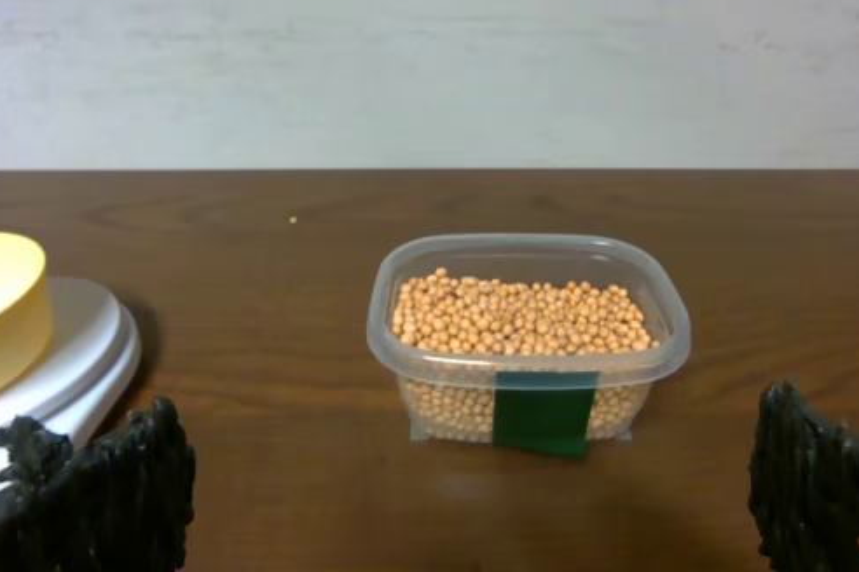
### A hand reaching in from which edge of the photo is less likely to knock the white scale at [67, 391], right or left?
right

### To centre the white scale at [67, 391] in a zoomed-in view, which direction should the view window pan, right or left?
left

